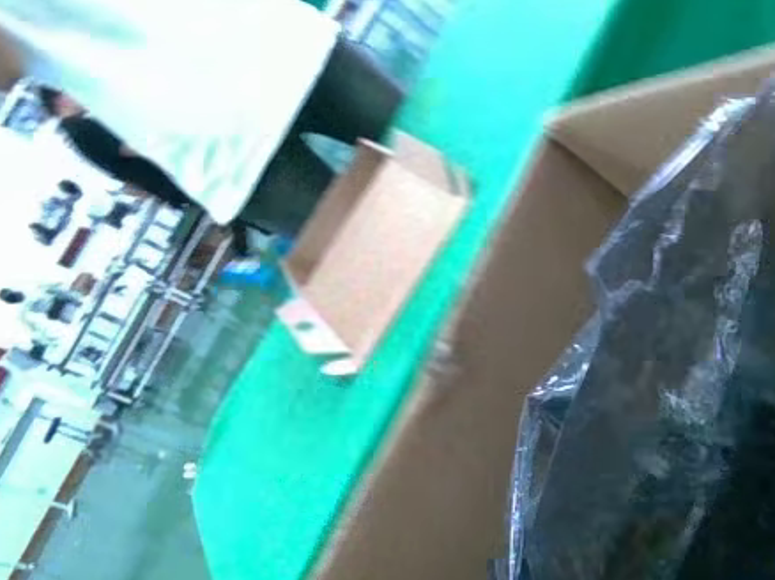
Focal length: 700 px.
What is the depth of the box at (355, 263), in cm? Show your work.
Actual span: about 29.8 cm
Endpoints: (301, 346), (431, 148)
Span in pixels = sqrt((431 - 301)^2 + (346 - 148)^2) = 237 px
Distance from the camera = focal length * actual span / span in pixels = 700 * 29.8 / 237 = 88.0 cm
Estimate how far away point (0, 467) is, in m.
7.223
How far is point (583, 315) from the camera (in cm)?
30.4
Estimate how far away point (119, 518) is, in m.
5.351
